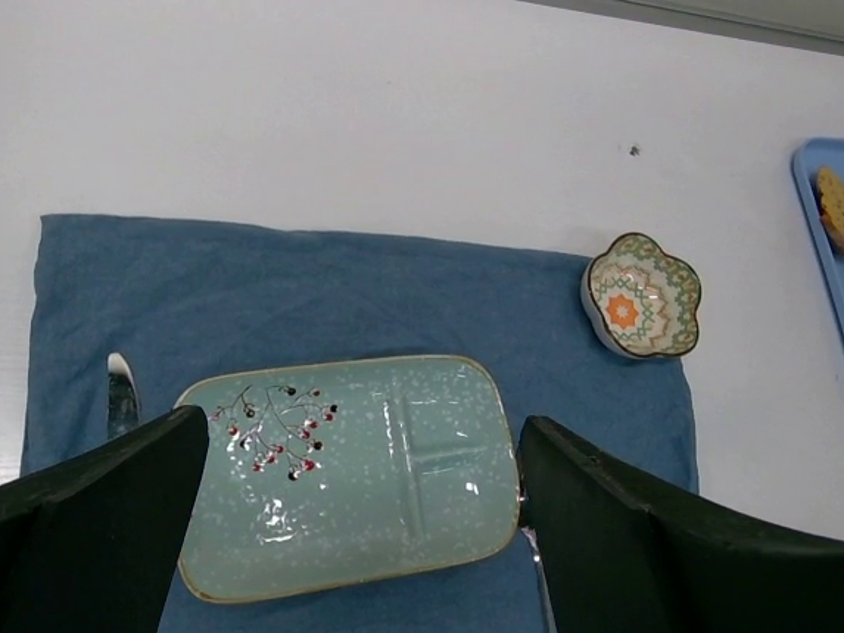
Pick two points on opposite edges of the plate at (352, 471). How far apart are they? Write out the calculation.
Real size ≈ 13.6 cm
Edge pixels: (329, 364), (356, 581)
Size in the image = sqrt((356 - 329)^2 + (581 - 364)^2) = 219 px
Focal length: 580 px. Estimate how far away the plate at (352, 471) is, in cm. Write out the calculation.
Depth = focal length * real size / size in the image = 580 * 13.6 / 219 = 36.0 cm
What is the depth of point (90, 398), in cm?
34.9
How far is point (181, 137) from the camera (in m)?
0.413
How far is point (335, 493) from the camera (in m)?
0.367
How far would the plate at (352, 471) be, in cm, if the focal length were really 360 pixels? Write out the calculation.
Depth = focal length * real size / size in the image = 360 * 13.6 / 219 = 22.4 cm
